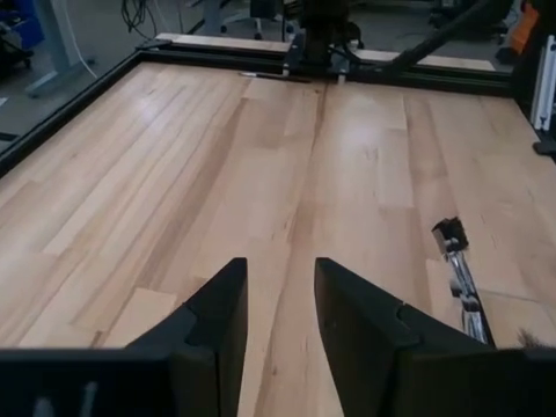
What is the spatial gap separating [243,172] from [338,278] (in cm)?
42.0

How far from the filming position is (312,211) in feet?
1.474

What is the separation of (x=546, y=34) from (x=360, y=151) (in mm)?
384

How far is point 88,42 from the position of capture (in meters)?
3.090

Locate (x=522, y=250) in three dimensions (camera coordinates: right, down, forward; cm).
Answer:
(26.2, 4.6, 42.1)

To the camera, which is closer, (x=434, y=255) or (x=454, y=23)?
(x=434, y=255)

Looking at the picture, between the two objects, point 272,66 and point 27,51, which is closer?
point 272,66

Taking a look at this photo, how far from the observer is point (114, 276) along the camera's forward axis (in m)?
0.358

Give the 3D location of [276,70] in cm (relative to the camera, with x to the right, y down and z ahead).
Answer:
(-0.5, -27.5, 74.7)

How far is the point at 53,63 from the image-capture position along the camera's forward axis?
2747mm

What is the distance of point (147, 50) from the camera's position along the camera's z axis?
0.780 metres

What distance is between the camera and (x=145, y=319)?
1.070 feet

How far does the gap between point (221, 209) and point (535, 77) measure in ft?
1.935

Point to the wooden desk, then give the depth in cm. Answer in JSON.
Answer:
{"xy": [165, 174], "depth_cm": 48.6}

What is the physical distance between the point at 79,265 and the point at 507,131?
64.6 cm

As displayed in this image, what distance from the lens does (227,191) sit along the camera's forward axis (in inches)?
18.35

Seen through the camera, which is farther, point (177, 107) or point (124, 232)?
point (177, 107)

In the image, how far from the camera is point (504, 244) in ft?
1.402
